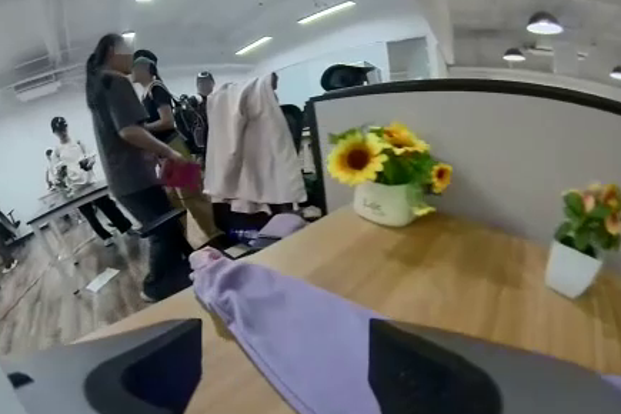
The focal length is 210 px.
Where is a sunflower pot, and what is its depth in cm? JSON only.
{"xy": [381, 204], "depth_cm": 36.0}
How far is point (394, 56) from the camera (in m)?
3.500
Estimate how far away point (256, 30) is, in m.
4.188
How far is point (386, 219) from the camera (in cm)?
36.2
